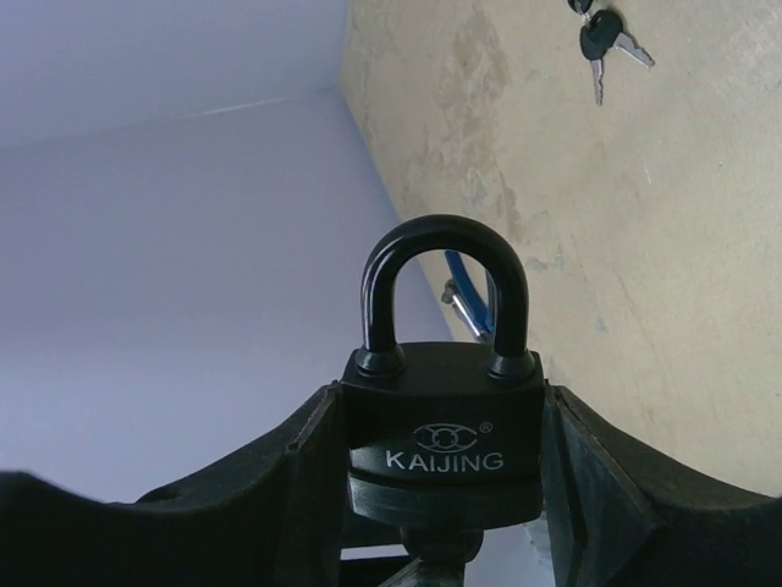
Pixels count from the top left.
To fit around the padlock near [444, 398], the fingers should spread 2.1 in.
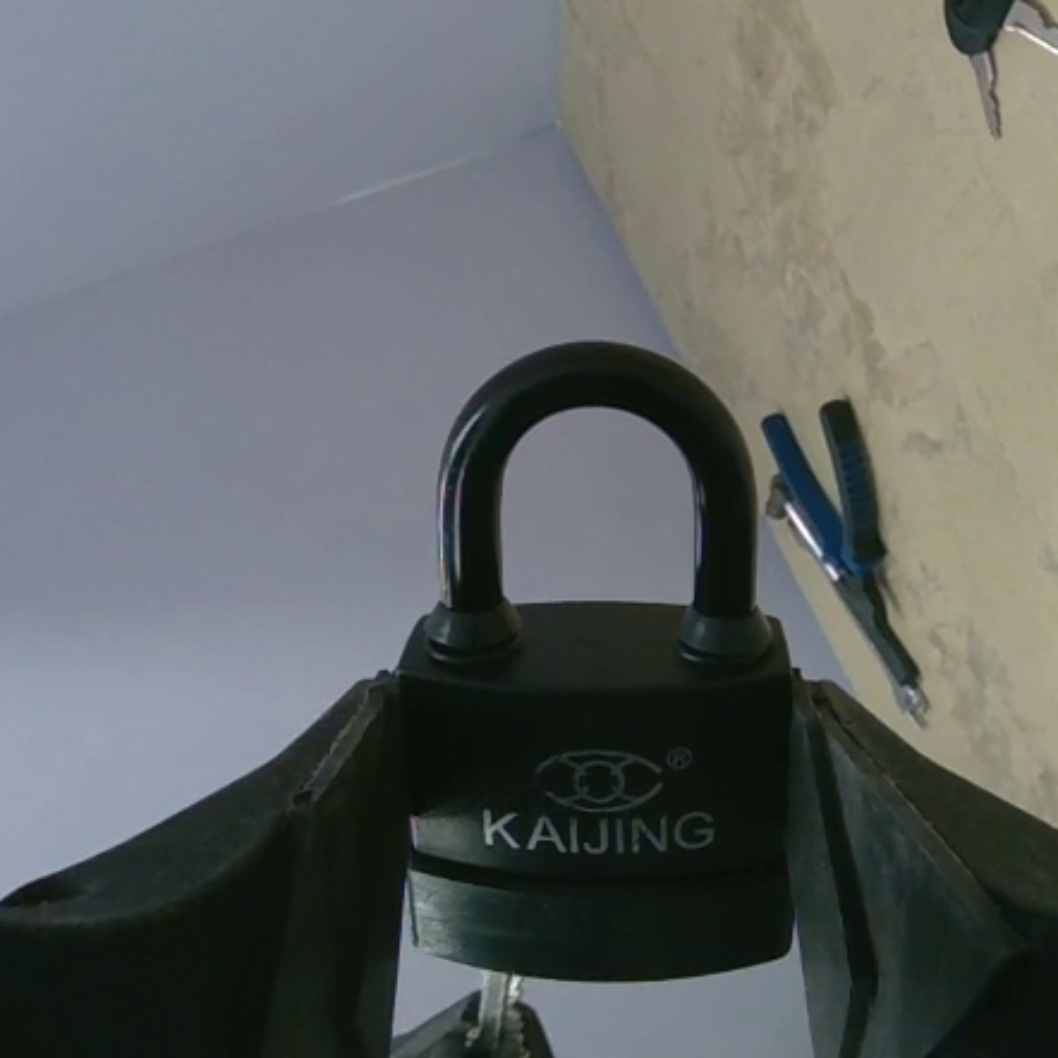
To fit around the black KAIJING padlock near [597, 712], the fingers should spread 2.0 in.
